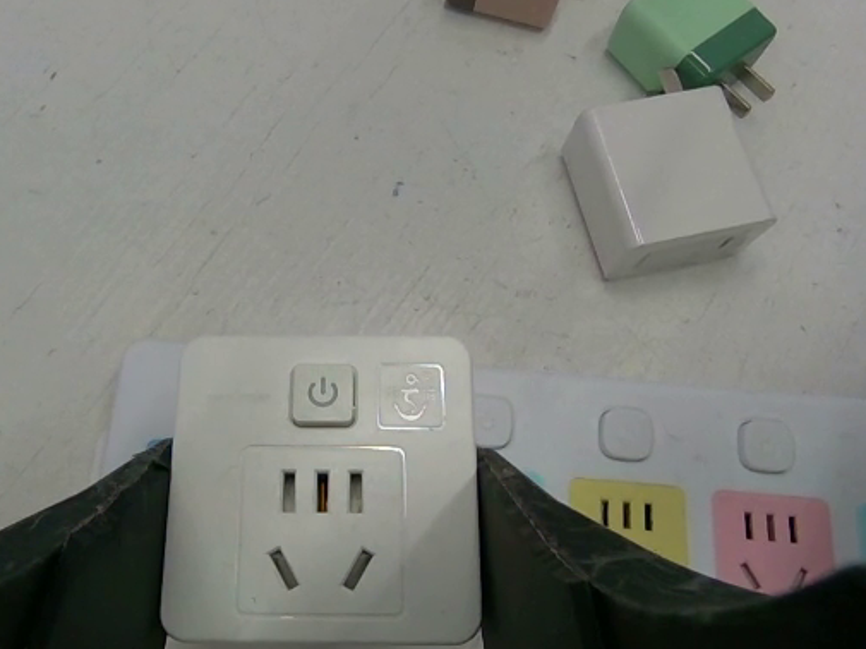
Input: Is the white plug at (321, 526) narrow enough for gripper fingers that max out at 0.1 m?
A: Yes
B: No
Output: A
Input: Is the power strip at (763, 491) farther from the camera or closer to it than the white plug at (321, 526)?
A: closer
B: farther
Output: B
Input: Using the white cube socket at (667, 191) as the anchor, say whether the white plug at (321, 526) is right or left of it in the image.
A: left
B: right
Output: A
Input: To drag the white plug at (321, 526) across to the white cube socket at (667, 191), does it go up or down in the image?
A: up
B: down
Output: A
Input: To bring the power strip at (763, 491) over to the white cube socket at (667, 191), does the robot need to move it down or up in the image?
A: down
B: up
Output: B
Input: Looking at the picture, would you say the power strip at (763, 491) is left or right of the white plug at (321, 526)?
A: right
B: left
Output: A
Input: Toward the white cube socket at (667, 191): does the white plug at (321, 526) go closer to the camera or farther from the camera?
A: farther
B: closer
Output: A
